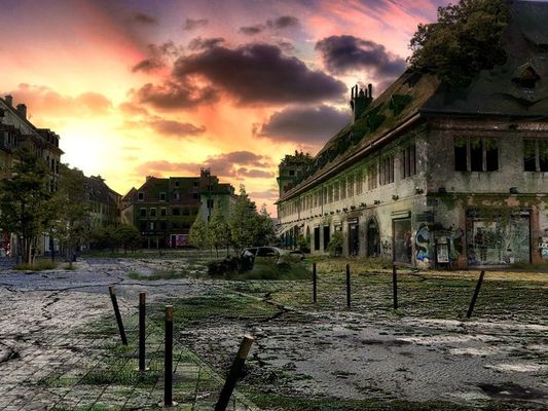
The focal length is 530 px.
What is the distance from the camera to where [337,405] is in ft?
16.6

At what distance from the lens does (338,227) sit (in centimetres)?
4195

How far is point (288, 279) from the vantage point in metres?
21.6

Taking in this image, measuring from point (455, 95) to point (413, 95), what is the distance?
13.3 feet

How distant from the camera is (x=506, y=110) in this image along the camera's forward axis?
26.1 metres

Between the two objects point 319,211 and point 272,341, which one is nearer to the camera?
point 272,341

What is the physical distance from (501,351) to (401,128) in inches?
820

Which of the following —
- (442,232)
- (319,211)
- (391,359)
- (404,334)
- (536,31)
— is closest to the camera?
(391,359)

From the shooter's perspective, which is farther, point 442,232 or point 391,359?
point 442,232

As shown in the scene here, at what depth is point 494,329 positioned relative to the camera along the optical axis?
926cm

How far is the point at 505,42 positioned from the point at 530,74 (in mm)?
2589

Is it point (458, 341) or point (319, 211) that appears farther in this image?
point (319, 211)

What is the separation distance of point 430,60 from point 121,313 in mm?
22565

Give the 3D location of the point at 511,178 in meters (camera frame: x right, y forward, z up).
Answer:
(11.70, 26.22, 1.34)

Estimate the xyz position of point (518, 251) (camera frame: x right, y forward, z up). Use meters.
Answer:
(11.99, 26.07, -2.24)

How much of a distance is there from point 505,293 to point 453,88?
1422 cm

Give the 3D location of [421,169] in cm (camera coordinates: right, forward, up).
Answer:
(714, 2585, 177)

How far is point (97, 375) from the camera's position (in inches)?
240

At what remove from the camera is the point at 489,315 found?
35.7 feet

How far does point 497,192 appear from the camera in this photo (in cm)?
2600

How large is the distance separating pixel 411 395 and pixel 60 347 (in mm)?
5125

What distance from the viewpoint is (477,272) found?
23.8 metres

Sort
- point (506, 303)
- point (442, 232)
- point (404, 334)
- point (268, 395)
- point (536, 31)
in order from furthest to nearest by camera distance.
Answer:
point (536, 31)
point (442, 232)
point (506, 303)
point (404, 334)
point (268, 395)
